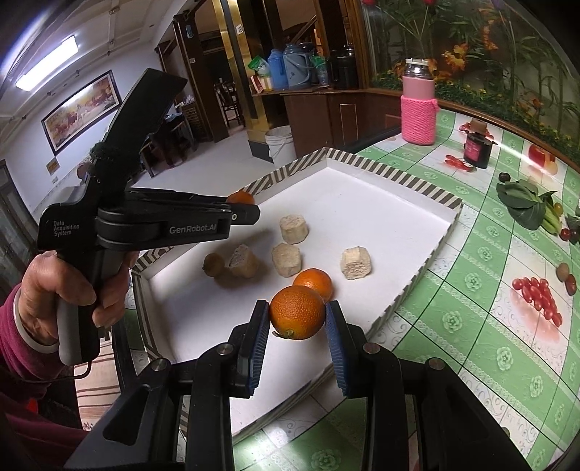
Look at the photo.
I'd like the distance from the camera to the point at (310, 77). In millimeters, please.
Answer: About 1192 millimeters.
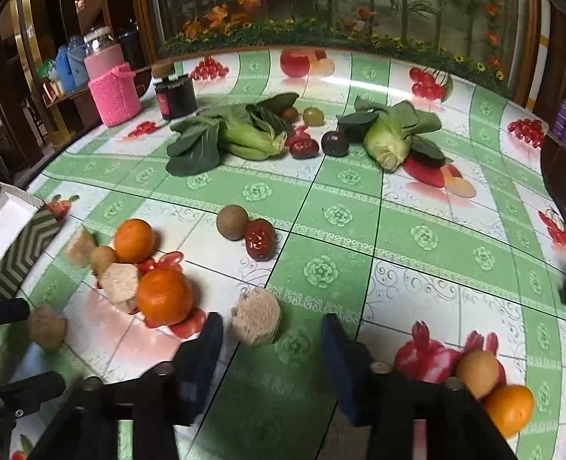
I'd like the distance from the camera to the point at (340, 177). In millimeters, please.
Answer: About 222 millimeters.
